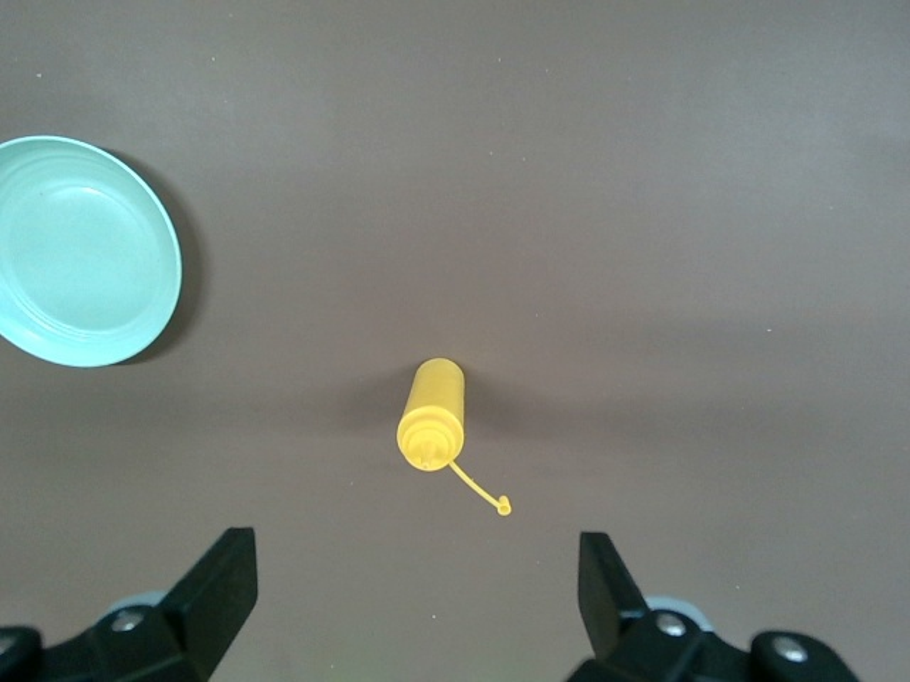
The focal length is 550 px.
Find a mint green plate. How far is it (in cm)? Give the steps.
Pixel: (90, 249)
Endpoints: (90, 365), (91, 147)
Apparent span = √((91 − 90)² + (365 − 147)²) = 218 px
Actual span ≈ 19.2 cm
Depth = focal length × actual span / apparent span = 550 × 19.2 / 218 = 48.4 cm
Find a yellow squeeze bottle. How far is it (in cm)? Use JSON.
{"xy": [431, 429], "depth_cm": 37.3}
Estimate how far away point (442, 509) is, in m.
0.56
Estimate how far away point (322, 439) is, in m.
0.54
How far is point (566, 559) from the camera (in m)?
0.57
